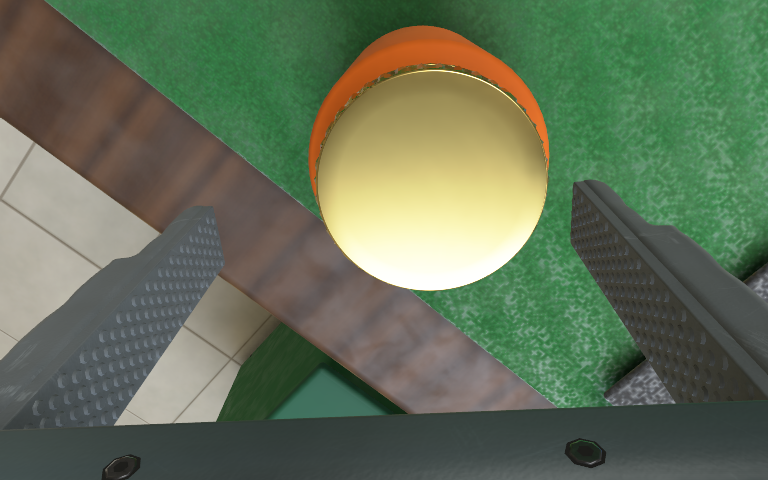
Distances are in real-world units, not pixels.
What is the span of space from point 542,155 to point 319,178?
88mm

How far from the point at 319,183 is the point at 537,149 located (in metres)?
0.087

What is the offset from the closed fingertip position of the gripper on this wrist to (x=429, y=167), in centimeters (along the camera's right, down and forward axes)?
(1.5, -2.3, 1.6)

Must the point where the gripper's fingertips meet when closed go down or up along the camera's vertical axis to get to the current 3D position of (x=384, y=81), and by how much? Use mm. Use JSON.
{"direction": "up", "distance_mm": 53}

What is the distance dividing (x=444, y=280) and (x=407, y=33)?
135 millimetres

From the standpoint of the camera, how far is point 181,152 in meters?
0.419

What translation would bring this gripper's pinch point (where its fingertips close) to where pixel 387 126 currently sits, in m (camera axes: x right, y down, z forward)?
(-0.002, -0.038, 0.010)

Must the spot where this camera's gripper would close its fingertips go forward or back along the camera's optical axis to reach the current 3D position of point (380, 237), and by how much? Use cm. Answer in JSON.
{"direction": "forward", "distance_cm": 2.9}

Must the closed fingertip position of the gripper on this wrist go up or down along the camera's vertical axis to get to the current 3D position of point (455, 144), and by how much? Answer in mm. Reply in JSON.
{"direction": "up", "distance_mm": 31}

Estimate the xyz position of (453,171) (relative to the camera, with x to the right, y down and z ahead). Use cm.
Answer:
(2.8, -2.7, 22.5)

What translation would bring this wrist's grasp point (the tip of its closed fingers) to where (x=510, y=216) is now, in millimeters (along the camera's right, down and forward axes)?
(49, -4, 23)

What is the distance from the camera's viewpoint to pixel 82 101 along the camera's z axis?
1.333ft

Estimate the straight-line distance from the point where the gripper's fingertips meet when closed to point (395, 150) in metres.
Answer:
0.032

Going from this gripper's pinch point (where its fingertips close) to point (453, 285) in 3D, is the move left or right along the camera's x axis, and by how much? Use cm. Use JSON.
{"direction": "right", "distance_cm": 2.7}

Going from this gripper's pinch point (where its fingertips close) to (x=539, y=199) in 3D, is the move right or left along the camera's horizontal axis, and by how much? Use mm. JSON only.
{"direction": "right", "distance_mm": 60}

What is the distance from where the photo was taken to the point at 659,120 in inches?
15.39

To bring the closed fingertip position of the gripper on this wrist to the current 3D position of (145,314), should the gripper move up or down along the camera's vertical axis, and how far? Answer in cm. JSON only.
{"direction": "down", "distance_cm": 2.6}

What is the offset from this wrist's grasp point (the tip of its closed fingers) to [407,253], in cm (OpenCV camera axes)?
(0.7, 1.1, 3.1)

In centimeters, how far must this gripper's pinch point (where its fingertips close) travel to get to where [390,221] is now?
2.6

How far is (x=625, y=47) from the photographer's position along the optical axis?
373 mm
